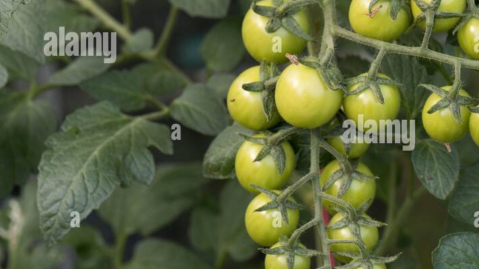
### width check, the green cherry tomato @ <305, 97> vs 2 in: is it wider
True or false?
false

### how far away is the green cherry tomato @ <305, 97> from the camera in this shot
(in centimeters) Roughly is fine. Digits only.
45

